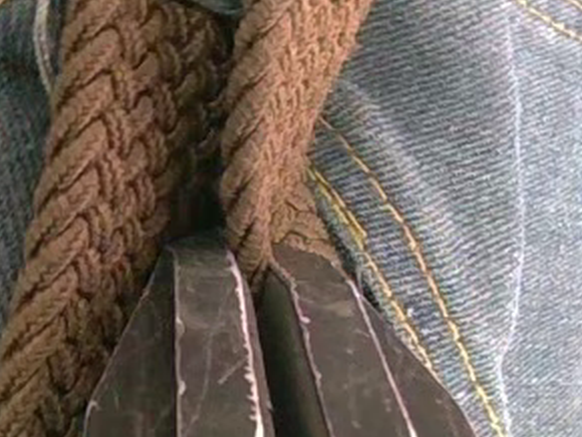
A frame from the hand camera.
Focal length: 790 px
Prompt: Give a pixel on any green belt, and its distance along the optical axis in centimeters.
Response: no green belt in this image

Prompt: Along the viewing direction, how far away is the braided belt @ (x=205, y=75) in centimeters? Number only.
Response: 8.5

Prompt: Camera distance of the spot at pixel (x=159, y=415) in centimeters? Number only.
Response: 6.2

